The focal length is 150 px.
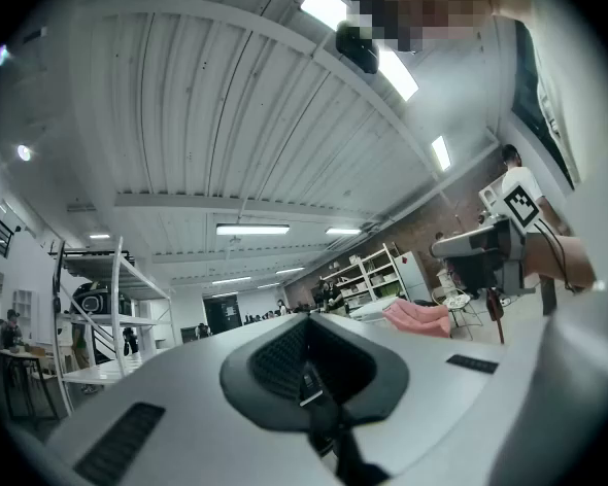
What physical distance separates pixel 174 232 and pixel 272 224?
1.841 metres

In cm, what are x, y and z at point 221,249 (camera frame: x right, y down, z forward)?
(-203.0, 17.3, 353.9)

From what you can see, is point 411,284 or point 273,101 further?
point 411,284

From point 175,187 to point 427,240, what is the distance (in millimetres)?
5486

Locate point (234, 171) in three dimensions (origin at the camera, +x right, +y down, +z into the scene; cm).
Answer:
(-87.4, -89.9, 174.5)

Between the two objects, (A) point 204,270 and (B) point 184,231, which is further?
(A) point 204,270

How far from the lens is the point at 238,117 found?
46.09 inches

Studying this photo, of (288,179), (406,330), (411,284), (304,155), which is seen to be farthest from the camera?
(411,284)

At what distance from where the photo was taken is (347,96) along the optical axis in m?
1.219

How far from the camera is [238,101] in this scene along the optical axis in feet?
3.364

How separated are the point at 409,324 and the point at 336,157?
2403 millimetres

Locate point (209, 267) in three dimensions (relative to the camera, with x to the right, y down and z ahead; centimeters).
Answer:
(-287.8, 75.8, 430.6)

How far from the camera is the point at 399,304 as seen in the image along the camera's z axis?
2.021 m

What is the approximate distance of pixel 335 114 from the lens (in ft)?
4.631

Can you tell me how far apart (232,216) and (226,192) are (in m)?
0.633

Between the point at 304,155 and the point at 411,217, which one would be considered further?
the point at 411,217

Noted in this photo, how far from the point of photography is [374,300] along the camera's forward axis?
171.08 inches

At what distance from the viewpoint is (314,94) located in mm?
1146

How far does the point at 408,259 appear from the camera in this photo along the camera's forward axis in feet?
11.665

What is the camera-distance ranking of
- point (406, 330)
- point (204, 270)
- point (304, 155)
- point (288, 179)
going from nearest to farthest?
point (406, 330)
point (304, 155)
point (288, 179)
point (204, 270)

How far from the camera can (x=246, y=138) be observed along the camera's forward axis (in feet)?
4.616

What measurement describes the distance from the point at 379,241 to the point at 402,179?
7.681ft

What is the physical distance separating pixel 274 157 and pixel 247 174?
42.4cm
